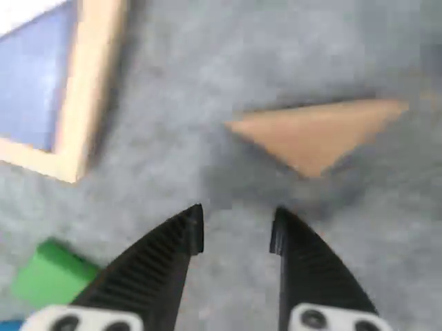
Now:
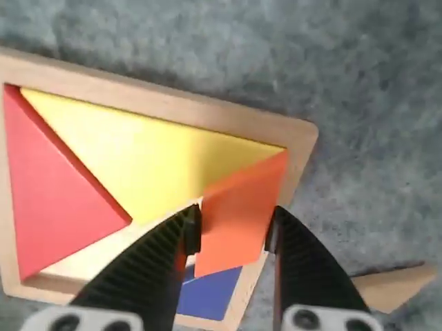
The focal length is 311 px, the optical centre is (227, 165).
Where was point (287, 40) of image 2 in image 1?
out of view
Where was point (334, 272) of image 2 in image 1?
on the gripper
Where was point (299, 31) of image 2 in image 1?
out of view
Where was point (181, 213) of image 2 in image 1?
on the gripper
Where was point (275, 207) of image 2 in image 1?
moved
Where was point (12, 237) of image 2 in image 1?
out of view
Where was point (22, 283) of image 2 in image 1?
out of view
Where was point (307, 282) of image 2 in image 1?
on the gripper
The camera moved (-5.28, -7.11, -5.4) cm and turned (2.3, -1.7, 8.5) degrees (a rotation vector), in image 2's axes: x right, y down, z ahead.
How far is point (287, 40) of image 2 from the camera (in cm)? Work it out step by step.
In image 1: out of view, so can't triangulate
Depth by eye ≈ 10.8 cm
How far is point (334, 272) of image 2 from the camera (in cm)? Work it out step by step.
In image 1: it moves with the camera, so can't triangulate
Depth by eye ≈ 9.1 cm
